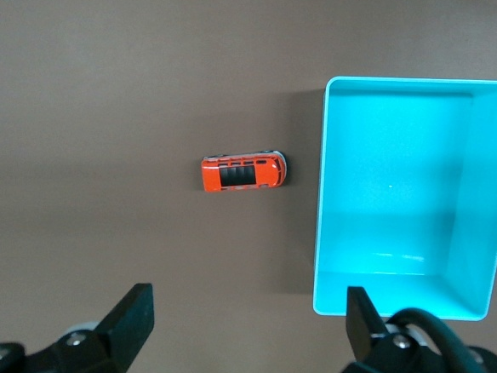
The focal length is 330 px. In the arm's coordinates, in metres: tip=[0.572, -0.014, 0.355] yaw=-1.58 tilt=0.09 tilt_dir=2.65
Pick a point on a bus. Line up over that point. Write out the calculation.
Bus: at (244, 172)
Spot straight below the gripper: (273, 172)
Gap right in the image: about -0.041 m
Gap up in the image: about 0.001 m
Image right, in the arm's axes = (cos(yaw), sin(yaw)) = (cos(-1.58), sin(-1.58)) = (-0.009, -1.000)
Image up, in the arm's axes = (-sin(yaw), cos(yaw)) = (1.000, -0.009)
Move = gap right * image right + gap up * image up = -0.041 * (-0.009, -1.000) + 0.001 * (1.000, -0.009) = (0.001, 0.041) m
Target = tip + move = (0.572, -0.014) + (0.001, 0.041) = (0.573, 0.027) m
Distance to move = sqrt(0.001^2 + 0.041^2) = 0.041 m
Already lined up (within 0.02 m)? 0.041 >= 0.02, so no
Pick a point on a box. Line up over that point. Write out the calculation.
Box: at (417, 171)
Spot straight below the gripper: (273, 172)
Gap right in the image: about 0.220 m
Gap up in the image: about -0.009 m
Image right, in the arm's axes = (cos(yaw), sin(yaw)) = (cos(-1.58), sin(-1.58)) = (-0.009, -1.000)
Image up, in the arm's axes = (-sin(yaw), cos(yaw)) = (1.000, -0.009)
Move = gap right * image right + gap up * image up = 0.220 * (-0.009, -1.000) + (-0.009) * (1.000, -0.009) = (-0.011, -0.220) m
Target = tip + move = (0.572, -0.014) + (-0.011, -0.220) = (0.561, -0.234) m
Distance to move = sqrt((-0.011)^2 + (-0.220)^2) = 0.220 m
Already lined up (within 0.02 m)? 0.220 >= 0.02, so no
